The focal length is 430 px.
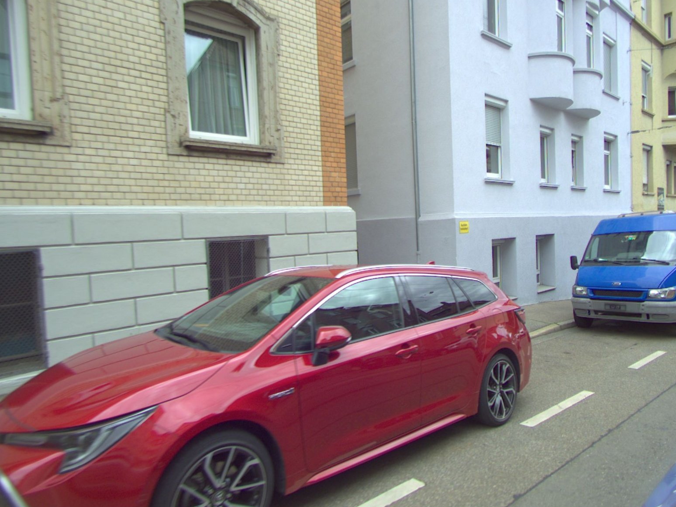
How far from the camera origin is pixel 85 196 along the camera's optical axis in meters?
4.78

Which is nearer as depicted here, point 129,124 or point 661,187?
point 129,124

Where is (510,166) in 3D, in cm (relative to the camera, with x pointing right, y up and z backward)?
(428, 208, -1064)

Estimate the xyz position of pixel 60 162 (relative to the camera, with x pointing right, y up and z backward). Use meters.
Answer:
(-2.95, 0.93, -4.63)

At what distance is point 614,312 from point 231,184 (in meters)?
7.77

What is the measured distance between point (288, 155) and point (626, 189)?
48.4 feet

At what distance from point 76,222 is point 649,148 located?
21094 mm

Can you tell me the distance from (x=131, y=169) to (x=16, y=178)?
110 cm

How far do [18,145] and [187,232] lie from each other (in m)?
1.87

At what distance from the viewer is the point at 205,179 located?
18.5 feet

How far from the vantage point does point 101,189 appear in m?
4.90

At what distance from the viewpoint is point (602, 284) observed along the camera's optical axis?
823cm

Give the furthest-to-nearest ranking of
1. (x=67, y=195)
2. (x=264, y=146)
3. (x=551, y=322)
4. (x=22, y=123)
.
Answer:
(x=551, y=322), (x=264, y=146), (x=67, y=195), (x=22, y=123)

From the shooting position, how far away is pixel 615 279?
811cm

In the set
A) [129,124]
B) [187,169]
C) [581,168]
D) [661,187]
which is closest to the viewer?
[129,124]

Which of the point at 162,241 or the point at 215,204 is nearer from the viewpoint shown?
the point at 162,241

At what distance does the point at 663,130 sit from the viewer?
18579 millimetres

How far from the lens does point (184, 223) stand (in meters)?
5.41

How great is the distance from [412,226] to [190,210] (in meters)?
5.79

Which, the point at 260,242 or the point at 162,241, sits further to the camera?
the point at 260,242

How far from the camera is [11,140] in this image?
4369 mm

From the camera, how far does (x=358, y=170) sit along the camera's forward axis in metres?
11.4

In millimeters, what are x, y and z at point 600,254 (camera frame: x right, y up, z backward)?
(6066, -28, -9931)
